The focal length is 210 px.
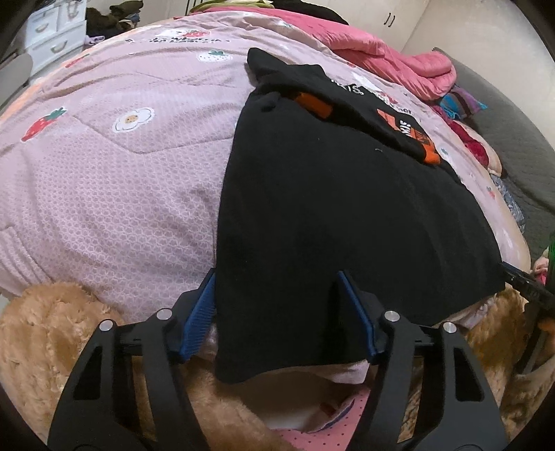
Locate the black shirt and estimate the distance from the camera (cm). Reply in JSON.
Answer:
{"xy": [332, 215], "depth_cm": 13.3}

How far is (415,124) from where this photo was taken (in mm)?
370

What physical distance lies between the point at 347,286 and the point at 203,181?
103 millimetres

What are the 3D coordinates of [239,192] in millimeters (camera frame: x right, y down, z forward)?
(-21, -16, 117)

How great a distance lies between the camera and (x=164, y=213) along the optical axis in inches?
4.24

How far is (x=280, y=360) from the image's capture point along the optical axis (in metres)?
0.097

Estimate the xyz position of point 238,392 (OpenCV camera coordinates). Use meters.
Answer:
(-0.026, 0.114, 0.106)

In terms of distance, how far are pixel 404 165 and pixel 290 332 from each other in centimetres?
21.2

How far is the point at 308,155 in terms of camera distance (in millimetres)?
150

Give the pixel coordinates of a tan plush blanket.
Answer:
(45, 329)

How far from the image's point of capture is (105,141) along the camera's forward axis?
0.118m

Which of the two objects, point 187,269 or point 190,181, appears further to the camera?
point 190,181

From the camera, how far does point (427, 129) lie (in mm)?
452

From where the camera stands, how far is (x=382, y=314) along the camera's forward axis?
7.4cm

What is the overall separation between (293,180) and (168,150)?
0.090 metres

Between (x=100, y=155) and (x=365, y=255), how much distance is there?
0.657 ft

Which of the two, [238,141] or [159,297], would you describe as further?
[238,141]

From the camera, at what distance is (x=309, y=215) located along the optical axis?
127 millimetres

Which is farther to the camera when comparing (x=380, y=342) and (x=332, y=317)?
(x=332, y=317)
